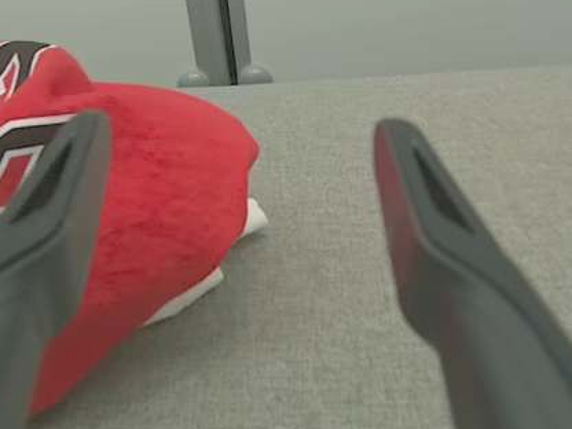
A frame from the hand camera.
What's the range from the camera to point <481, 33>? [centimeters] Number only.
70.7
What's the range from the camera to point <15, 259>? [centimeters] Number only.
7.8
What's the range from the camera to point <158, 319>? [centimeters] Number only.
27.0
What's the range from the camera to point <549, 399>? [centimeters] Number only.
6.9
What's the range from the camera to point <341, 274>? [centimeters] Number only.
28.6
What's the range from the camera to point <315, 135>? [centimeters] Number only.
37.9
